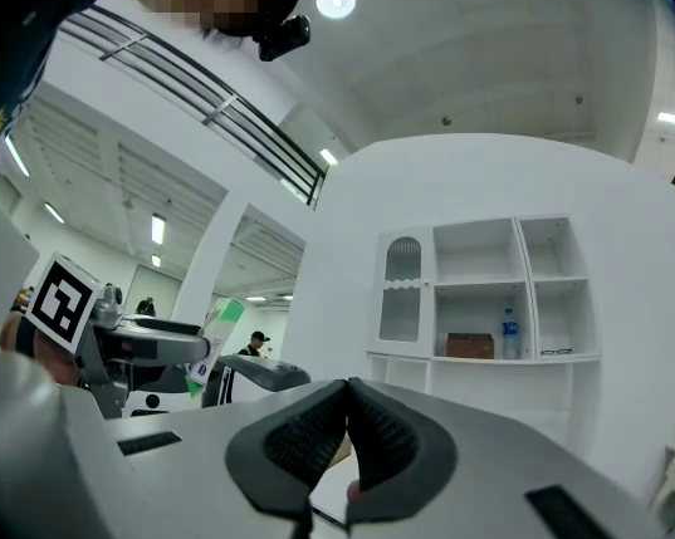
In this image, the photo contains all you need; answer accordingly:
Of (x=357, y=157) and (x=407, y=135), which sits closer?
(x=357, y=157)

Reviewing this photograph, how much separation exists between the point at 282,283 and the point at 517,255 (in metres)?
4.682

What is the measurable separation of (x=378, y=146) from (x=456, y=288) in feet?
7.599

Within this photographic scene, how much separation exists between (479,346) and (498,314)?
29.0cm

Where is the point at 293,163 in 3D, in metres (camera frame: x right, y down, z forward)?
(-0.673, -1.609, 2.674)

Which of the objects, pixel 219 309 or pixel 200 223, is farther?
pixel 200 223

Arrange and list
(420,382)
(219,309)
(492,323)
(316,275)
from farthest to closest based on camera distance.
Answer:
(316,275) > (420,382) > (492,323) > (219,309)

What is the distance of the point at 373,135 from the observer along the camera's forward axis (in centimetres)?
444.1

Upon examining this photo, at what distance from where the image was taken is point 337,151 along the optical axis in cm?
408.2

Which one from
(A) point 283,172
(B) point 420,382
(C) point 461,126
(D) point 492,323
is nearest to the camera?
(D) point 492,323

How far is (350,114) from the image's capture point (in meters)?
3.762

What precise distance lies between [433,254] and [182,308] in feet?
5.854

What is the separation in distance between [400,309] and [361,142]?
14.651ft

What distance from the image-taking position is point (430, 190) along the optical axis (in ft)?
4.751

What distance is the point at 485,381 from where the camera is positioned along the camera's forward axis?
28.37 inches

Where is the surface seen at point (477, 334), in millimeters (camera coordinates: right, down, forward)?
(645, 296, 718)

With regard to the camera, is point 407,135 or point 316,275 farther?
point 407,135

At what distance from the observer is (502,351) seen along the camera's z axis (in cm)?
68.8

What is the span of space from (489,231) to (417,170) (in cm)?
109.6

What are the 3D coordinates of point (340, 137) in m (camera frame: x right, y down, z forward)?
(0.033, -2.906, 3.736)

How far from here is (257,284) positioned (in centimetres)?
525.1

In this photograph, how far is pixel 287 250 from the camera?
307.3cm

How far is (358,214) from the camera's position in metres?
1.900
